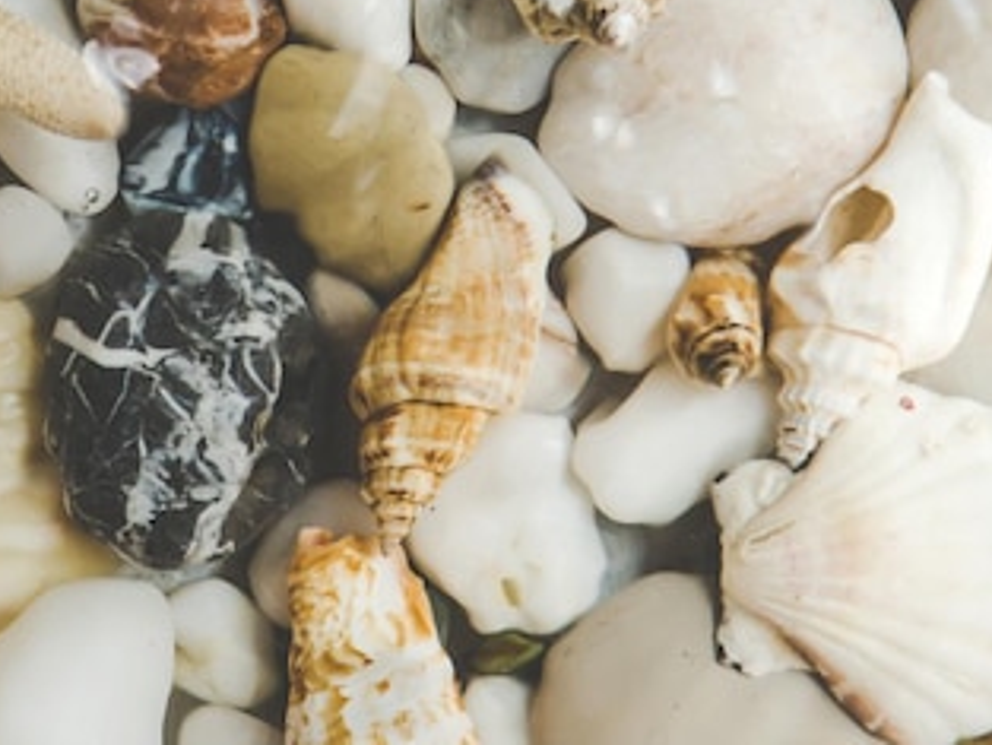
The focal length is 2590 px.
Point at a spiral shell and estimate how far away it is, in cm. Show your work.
Location: (451, 347)
Opposite edges: (378, 524), (521, 182)
Size in the image = √((521 − 378)² + (524 − 182)²) = 371 px
True size ≈ 3.8 cm
Distance = focal length × true size / size in the image = 2590 × 3.8 / 371 = 26.5 cm
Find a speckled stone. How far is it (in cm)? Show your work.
Location: (179, 388)
Opposite edges: (175, 213), (179, 569)
Size in the image = √((179 − 175)² + (569 − 213)²) = 356 px
True size ≈ 3.7 cm
Distance = focal length × true size / size in the image = 2590 × 3.7 / 356 = 26.9 cm
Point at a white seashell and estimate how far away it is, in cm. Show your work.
Location: (885, 267)
Opposite edges: (781, 454), (971, 115)
Size in the image = √((971 − 781)² + (454 − 115)²) = 389 px
True size ≈ 3.9 cm
Distance = focal length × true size / size in the image = 2590 × 3.9 / 389 = 26.0 cm
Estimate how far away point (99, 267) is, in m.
0.272
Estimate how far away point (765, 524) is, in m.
0.265
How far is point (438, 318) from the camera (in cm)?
26.5
